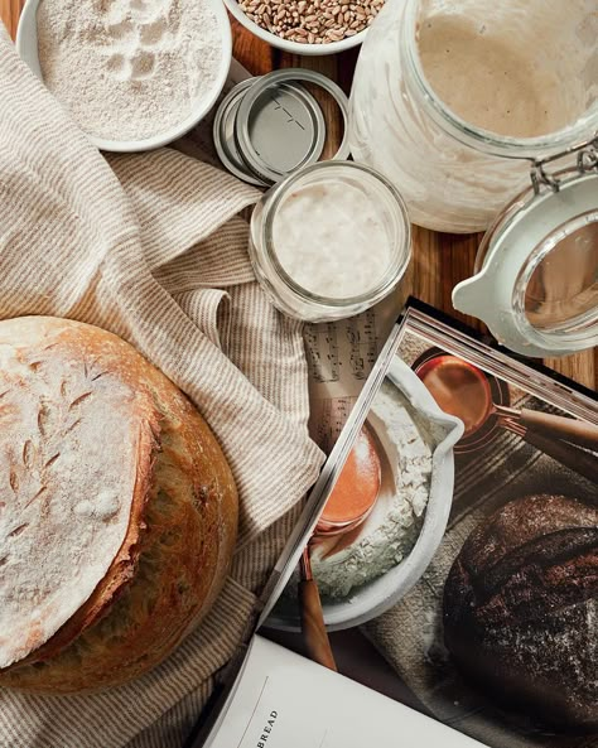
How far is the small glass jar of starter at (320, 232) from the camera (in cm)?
75.5
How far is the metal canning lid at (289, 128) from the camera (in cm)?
83.1
